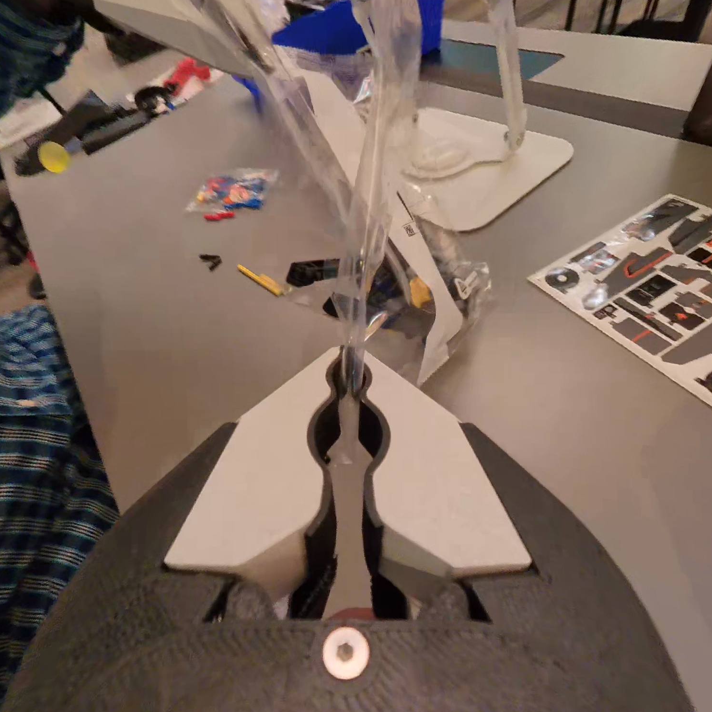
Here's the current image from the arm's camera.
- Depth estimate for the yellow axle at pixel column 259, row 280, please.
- Somewhere near 0.381 metres.
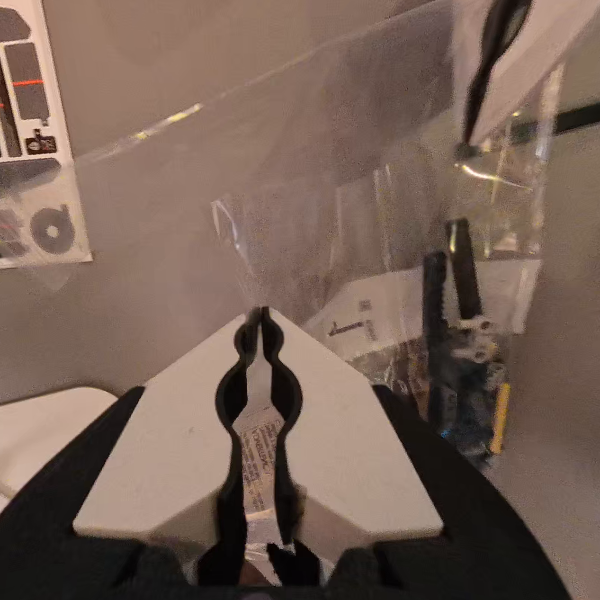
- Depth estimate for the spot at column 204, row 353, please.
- Somewhere near 0.104 metres.
